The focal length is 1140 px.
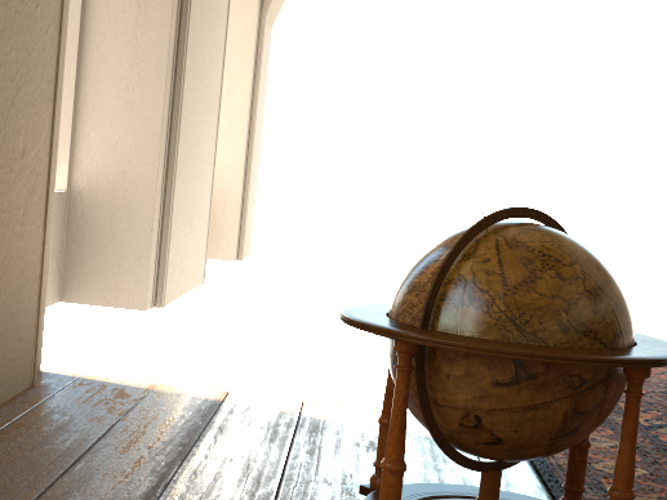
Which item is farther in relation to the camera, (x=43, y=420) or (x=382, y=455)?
(x=43, y=420)

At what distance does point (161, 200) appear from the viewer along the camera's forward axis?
11.7 m

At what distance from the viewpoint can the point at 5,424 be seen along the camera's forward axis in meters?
6.05

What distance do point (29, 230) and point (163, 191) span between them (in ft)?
16.3

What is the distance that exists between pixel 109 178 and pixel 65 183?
446 millimetres

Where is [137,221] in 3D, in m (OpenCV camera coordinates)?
(-1.99, -0.30, 11.47)

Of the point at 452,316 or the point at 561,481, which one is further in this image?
the point at 561,481

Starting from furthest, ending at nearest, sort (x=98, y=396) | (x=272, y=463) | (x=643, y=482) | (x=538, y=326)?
(x=98, y=396)
(x=643, y=482)
(x=272, y=463)
(x=538, y=326)

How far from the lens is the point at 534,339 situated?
3.97 m

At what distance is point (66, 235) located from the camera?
11500 mm

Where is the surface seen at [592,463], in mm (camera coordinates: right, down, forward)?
(1458, 1210, 6617)

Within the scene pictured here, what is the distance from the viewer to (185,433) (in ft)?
20.7

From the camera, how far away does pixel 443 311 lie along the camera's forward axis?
408cm

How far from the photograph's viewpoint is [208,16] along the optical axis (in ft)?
43.2

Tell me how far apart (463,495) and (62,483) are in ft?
5.85

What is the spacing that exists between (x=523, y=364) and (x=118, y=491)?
206 cm

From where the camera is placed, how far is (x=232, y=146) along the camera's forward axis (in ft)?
63.2

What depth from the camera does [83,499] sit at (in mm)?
4869

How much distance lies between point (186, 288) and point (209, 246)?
5.87m

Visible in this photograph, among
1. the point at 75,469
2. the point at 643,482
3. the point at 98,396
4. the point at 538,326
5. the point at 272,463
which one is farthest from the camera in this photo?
the point at 98,396

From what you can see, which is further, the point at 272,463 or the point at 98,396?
the point at 98,396

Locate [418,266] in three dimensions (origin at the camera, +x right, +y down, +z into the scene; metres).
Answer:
(0.31, 0.06, 4.32)

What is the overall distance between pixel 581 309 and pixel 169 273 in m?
8.59
